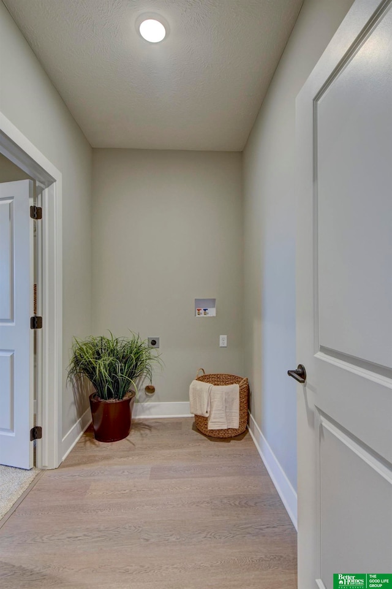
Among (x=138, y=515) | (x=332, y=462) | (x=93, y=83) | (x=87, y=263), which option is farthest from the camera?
(x=87, y=263)

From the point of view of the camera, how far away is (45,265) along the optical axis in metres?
1.87

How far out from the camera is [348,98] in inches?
30.8

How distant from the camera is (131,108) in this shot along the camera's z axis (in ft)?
6.83

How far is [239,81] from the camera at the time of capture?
1.82m

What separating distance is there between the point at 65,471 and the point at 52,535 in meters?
0.52

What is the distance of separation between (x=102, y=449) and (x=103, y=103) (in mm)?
2545

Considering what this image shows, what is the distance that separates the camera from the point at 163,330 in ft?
8.90

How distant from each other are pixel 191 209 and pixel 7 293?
1677 millimetres

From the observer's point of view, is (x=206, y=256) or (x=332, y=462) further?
(x=206, y=256)

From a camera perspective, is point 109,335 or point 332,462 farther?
point 109,335

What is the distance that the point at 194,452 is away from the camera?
6.81 feet

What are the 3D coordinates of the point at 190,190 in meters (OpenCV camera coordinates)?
(-0.05, -1.00, 2.71)

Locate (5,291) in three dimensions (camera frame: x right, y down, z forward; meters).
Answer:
(-1.28, -0.02, 1.89)

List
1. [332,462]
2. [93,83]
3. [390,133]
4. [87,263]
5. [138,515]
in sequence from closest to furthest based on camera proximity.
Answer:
[390,133] → [332,462] → [138,515] → [93,83] → [87,263]

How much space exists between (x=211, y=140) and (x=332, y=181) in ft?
6.47

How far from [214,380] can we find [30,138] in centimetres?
224

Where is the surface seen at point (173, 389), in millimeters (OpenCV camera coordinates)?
(-215, 912, 2705)

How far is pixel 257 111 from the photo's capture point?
2.11 metres

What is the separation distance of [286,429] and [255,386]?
687 mm

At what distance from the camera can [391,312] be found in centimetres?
64

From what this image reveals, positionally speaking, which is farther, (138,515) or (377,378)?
(138,515)

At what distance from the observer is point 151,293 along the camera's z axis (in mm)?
2711
